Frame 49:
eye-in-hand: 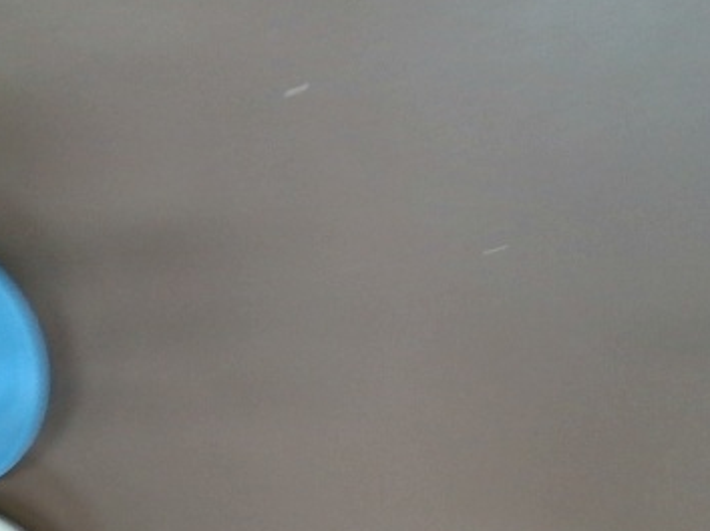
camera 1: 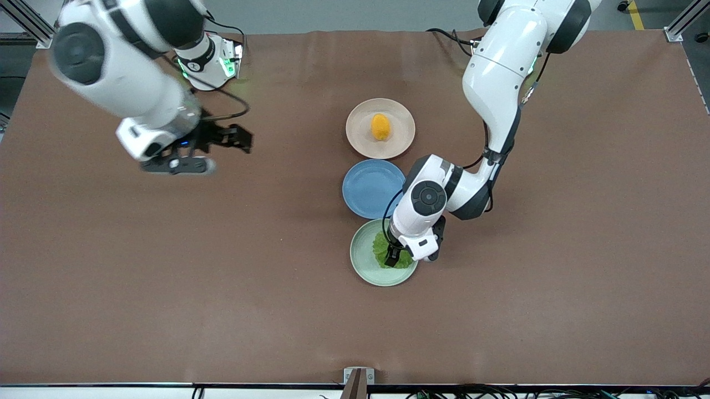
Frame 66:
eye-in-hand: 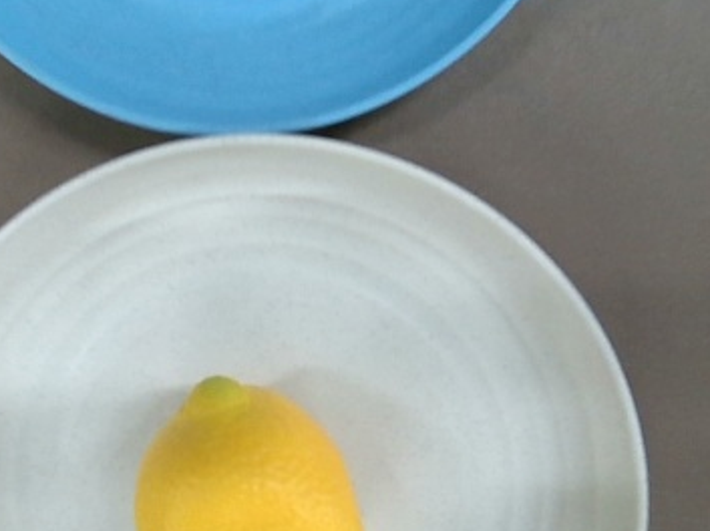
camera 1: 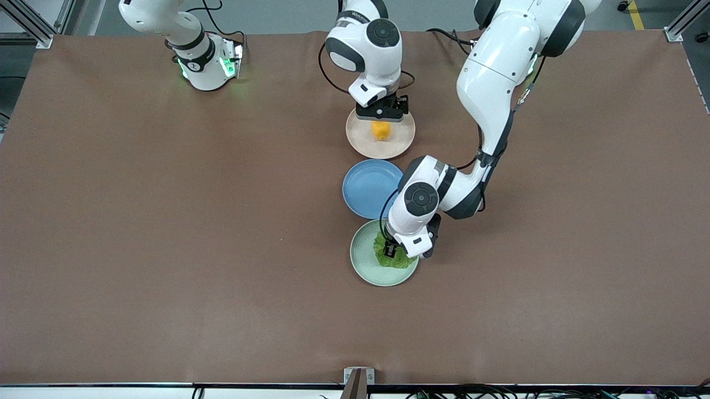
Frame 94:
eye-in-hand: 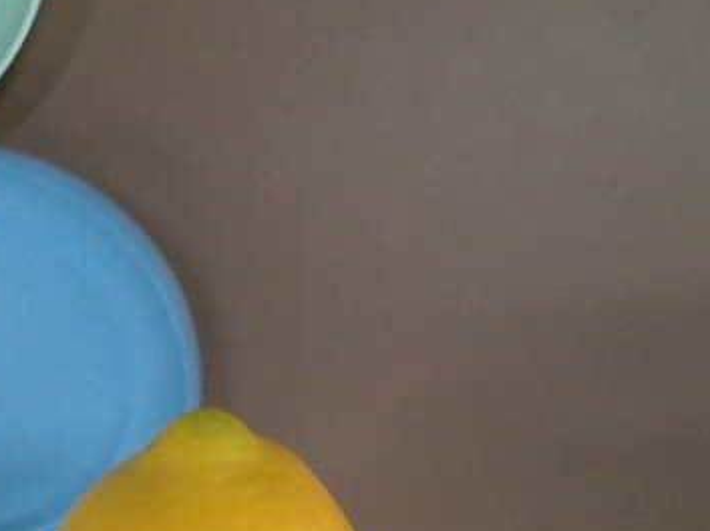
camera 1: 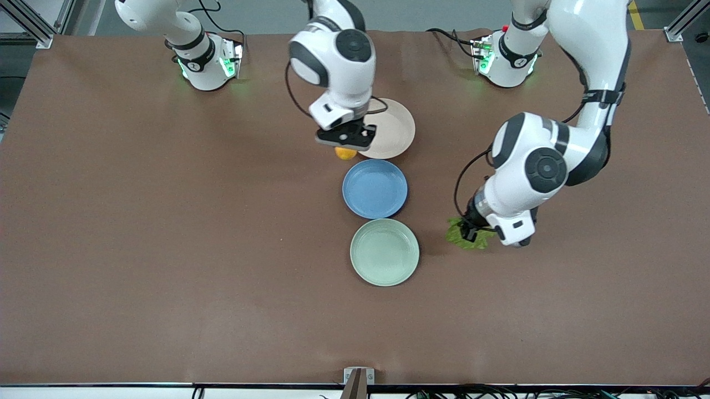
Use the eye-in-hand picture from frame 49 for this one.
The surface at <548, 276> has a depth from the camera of 20.3 inches.
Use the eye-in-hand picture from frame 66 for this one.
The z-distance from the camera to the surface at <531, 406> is 9.3 inches.
